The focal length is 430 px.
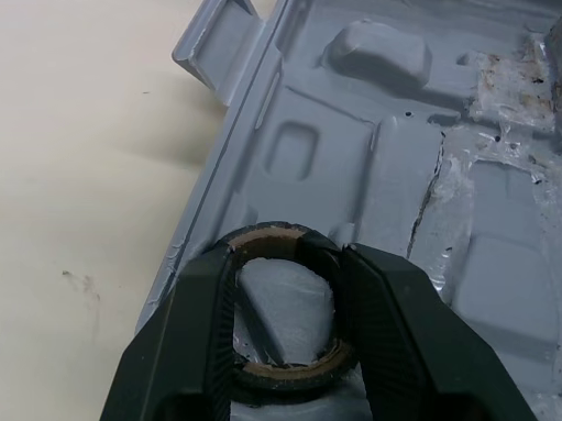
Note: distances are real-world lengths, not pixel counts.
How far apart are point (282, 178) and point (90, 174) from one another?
0.065 meters

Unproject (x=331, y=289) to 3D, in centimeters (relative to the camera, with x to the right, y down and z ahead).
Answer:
(1.2, 2.0, 10.8)

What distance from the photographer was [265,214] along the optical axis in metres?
0.120

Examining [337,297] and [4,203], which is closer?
[337,297]

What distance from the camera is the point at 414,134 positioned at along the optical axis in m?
0.137

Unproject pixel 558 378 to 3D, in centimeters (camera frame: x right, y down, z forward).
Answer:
(6.5, 4.0, 10.2)

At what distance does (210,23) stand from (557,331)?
12.3 centimetres

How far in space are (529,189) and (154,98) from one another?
0.430 ft

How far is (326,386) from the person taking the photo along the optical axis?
0.296 feet

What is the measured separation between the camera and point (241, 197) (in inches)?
4.71

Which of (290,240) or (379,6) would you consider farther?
(379,6)

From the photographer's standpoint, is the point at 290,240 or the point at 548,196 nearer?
the point at 290,240

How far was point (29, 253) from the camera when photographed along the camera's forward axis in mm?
124

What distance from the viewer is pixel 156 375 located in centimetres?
6.0

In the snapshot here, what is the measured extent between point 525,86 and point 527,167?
0.128 ft

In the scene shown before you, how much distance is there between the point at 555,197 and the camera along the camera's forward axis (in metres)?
0.132

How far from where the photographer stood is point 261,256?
0.111m
